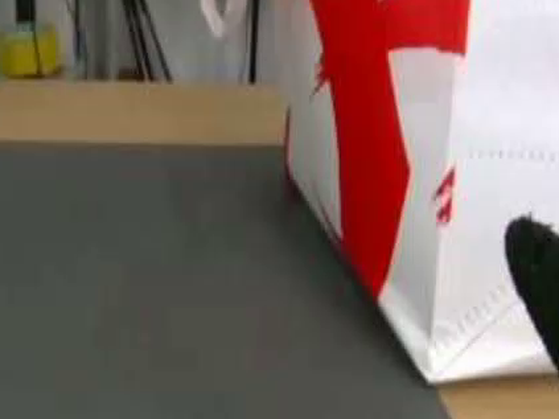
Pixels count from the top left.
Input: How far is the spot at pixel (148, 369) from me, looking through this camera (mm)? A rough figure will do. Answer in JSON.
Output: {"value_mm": 345}
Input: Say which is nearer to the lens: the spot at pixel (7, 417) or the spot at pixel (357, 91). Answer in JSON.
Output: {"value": "spot at pixel (7, 417)"}
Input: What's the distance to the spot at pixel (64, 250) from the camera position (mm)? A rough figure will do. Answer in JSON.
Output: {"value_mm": 444}
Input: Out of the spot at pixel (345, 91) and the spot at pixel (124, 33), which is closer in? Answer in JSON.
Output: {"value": "spot at pixel (345, 91)"}
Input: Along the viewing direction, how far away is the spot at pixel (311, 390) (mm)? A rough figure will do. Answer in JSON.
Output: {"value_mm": 345}
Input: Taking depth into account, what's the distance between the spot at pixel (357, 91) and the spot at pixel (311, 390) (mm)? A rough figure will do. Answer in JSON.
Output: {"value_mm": 124}
